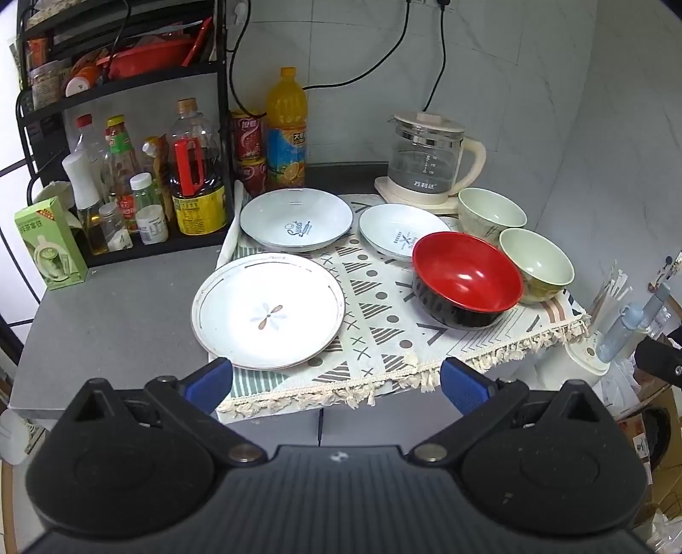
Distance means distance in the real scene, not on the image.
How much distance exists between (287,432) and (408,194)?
50.1cm

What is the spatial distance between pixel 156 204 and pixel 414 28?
0.65 metres

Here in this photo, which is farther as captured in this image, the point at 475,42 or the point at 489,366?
the point at 475,42

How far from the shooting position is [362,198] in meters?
0.67

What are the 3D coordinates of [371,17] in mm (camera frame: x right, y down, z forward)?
(71, -555, 484)

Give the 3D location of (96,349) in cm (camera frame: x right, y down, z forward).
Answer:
(-34.1, 9.2, 35.0)

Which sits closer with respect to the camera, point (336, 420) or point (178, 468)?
point (178, 468)

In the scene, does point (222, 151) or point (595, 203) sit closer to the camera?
point (222, 151)

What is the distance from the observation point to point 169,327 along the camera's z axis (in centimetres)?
39.5

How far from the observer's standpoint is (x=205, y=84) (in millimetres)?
492

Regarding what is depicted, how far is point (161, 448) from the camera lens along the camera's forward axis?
5.4cm

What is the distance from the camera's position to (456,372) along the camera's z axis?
0.391 feet

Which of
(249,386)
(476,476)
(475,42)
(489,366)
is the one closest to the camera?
(476,476)

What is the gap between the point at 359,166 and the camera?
0.72 meters

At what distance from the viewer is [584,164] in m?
0.81

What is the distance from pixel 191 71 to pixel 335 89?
1.109 ft

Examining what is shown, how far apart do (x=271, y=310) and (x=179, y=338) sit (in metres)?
0.13

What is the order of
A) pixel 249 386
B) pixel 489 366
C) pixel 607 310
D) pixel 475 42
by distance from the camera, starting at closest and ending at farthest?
pixel 249 386 < pixel 489 366 < pixel 475 42 < pixel 607 310

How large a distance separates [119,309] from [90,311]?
60 mm

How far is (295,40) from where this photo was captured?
0.49 meters

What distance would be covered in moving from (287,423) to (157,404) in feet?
1.36

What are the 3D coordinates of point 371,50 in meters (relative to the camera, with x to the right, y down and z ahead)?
(0.072, -0.499, 0.541)

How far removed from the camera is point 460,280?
1.538ft
